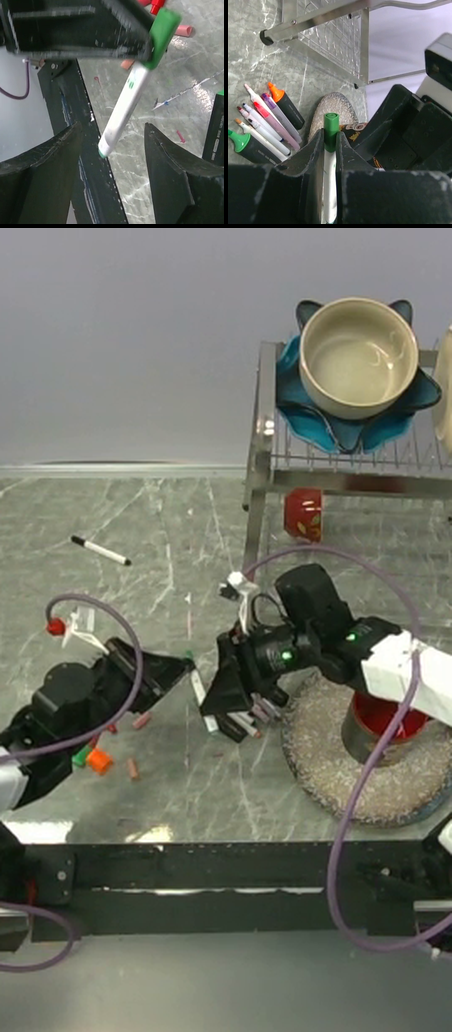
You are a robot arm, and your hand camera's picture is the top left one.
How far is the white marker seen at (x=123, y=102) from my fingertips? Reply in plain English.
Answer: It measures 2.4 cm.
